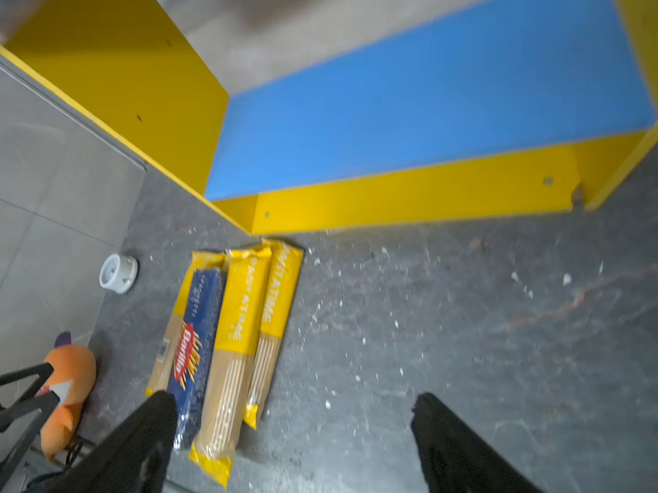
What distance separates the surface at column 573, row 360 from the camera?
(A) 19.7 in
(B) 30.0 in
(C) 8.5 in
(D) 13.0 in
D
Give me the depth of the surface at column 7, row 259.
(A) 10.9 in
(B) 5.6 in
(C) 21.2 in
C
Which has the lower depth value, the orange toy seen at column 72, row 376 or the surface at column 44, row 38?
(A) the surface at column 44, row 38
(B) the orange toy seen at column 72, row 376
A
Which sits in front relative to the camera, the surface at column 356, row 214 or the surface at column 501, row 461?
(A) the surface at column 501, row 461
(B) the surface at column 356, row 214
A
